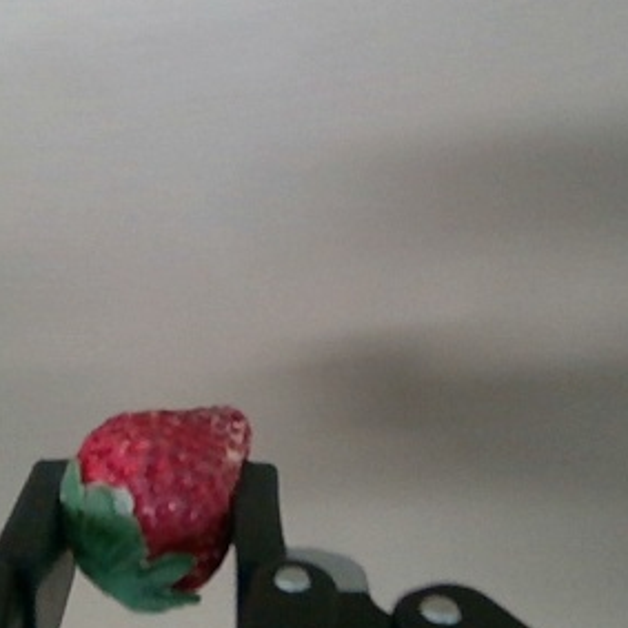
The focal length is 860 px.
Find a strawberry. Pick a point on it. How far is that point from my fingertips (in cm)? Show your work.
Where the fingertips would meet: at (157, 513), depth ≈ 16.4 cm
Strawberry: at (152, 475), depth ≈ 14.0 cm
Ahead = object depth - fingertip depth = 14.0 - 16.4 = -2.4 cm
Right of the fingertips ≈ 0.1 cm
Down from the fingertips ≈ -1.5 cm
Straight-line distance = √(ahead² + right² + down²) = √((-2.4)² + 0.1² + (-1.5)²) = 2.8 cm
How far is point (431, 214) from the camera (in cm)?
22.8
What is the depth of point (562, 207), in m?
0.219
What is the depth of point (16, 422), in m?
0.274
